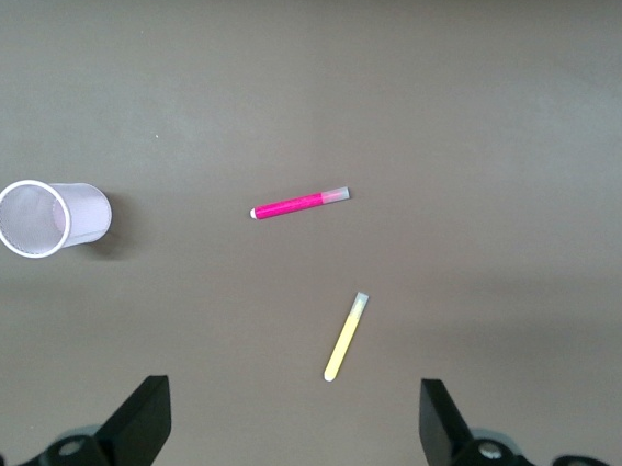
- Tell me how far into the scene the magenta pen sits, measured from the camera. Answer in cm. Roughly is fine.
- 57 centimeters
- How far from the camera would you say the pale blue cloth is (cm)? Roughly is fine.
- not in this picture
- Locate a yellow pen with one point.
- (347, 338)
